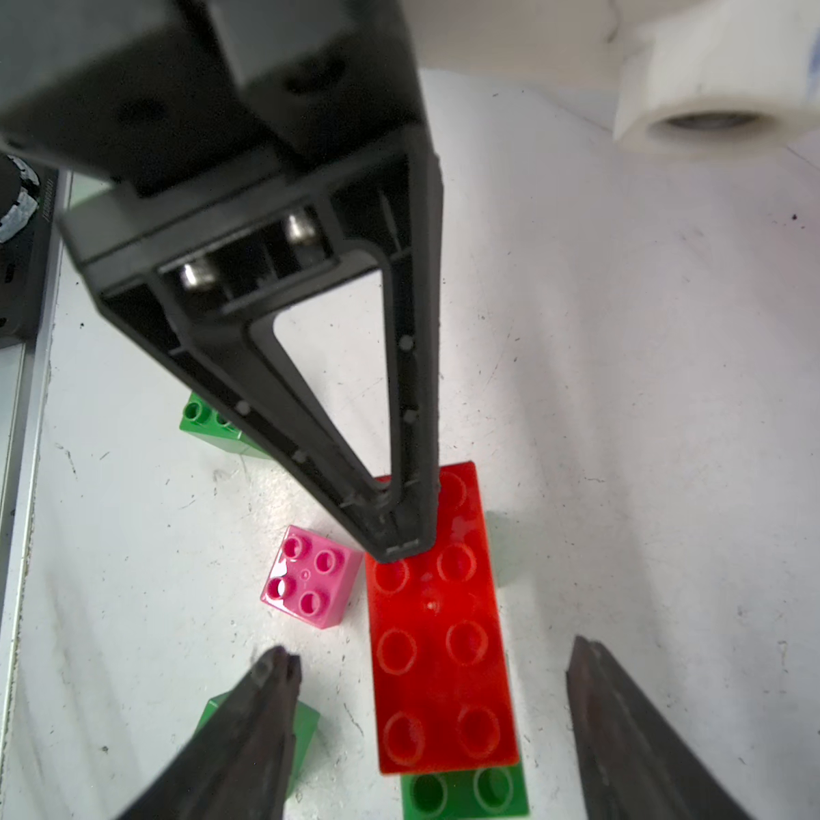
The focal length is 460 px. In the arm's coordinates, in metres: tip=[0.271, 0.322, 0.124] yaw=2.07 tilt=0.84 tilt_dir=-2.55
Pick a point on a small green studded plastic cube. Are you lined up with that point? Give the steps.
Small green studded plastic cube: pixel (482, 793)
Going straight down, the gripper lands at: (439, 664)
Offset right in the image ≈ 0.009 m
Offset up in the image ≈ -0.025 m
Image right, in the arm's axes = (cos(yaw), sin(yaw)) = (cos(2.07), sin(2.07)) = (-0.479, 0.878)
Image up, in the arm's axes = (-sin(yaw), cos(yaw)) = (-0.878, -0.479)
Move = offset right * image right + offset up * image up = 0.009 * (-0.479, 0.878) + (-0.025) * (-0.878, -0.479) = (0.018, 0.020) m
New position = tip + move = (0.271, 0.322) + (0.018, 0.020) = (0.289, 0.342) m
Distance to move = sqrt(0.018^2 + 0.020^2) = 0.027 m
Lined up (within 0.02 m)? 0.027 >= 0.02, so no
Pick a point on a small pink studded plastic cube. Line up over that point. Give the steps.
Small pink studded plastic cube: pixel (309, 585)
Going straight down, the gripper lands at: (439, 664)
Offset right in the image ≈ -0.063 m
Offset up in the image ≈ 0.018 m
Image right, in the arm's axes = (cos(yaw), sin(yaw)) = (cos(2.07), sin(2.07)) = (-0.479, 0.878)
Image up, in the arm's axes = (-sin(yaw), cos(yaw)) = (-0.878, -0.479)
Move = offset right * image right + offset up * image up = -0.063 * (-0.479, 0.878) + 0.018 * (-0.878, -0.479) = (0.014, -0.064) m
New position = tip + move = (0.271, 0.322) + (0.014, -0.064) = (0.285, 0.258) m
Distance to move = sqrt(0.014^2 + (-0.064)^2) = 0.066 m
Lined up to begin with (within 0.02 m)? 0.066 >= 0.02, so no
